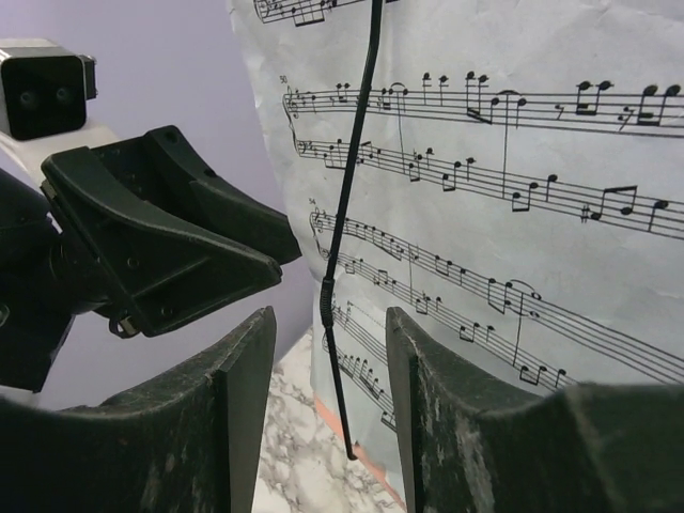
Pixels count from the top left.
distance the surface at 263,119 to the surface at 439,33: 3.7 in.
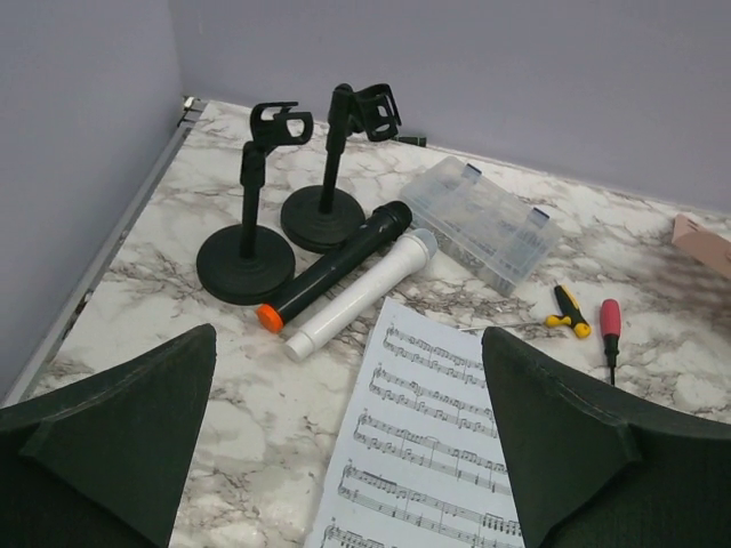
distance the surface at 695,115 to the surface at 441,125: 15.2 in.
